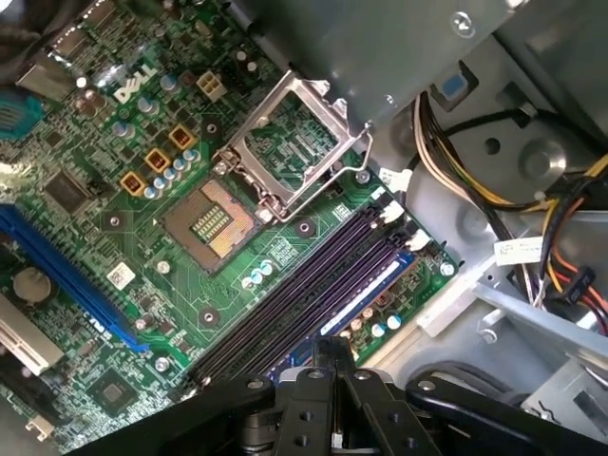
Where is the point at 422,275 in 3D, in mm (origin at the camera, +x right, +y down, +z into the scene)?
(68, 25, 217)

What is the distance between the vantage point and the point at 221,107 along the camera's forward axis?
207mm

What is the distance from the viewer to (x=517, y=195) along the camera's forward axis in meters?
0.225

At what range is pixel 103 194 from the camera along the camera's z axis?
0.205 metres

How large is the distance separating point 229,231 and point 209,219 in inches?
0.52

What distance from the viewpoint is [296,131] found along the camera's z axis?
0.685ft

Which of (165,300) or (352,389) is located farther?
(165,300)

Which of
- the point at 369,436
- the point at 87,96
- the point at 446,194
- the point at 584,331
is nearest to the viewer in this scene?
the point at 369,436

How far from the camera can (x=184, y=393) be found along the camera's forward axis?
0.212m

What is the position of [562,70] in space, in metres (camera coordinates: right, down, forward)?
(0.139, -0.087, 0.200)

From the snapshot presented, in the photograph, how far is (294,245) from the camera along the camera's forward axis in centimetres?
21.4

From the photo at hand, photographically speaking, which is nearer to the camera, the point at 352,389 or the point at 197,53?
the point at 352,389

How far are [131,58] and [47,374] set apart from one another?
0.186 meters

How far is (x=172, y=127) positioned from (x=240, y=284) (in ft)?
0.313

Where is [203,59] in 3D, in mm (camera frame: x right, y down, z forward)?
(-55, -94, 204)

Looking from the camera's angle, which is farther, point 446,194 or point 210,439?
point 446,194

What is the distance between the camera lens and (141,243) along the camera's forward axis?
0.692ft

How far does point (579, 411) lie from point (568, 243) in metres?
0.082

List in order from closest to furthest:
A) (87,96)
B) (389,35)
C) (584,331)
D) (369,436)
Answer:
(369,436)
(389,35)
(584,331)
(87,96)

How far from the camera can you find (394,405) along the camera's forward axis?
9.5 centimetres

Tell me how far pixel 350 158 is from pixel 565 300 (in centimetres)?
13.6

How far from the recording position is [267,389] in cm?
10.3

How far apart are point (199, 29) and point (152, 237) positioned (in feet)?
0.384
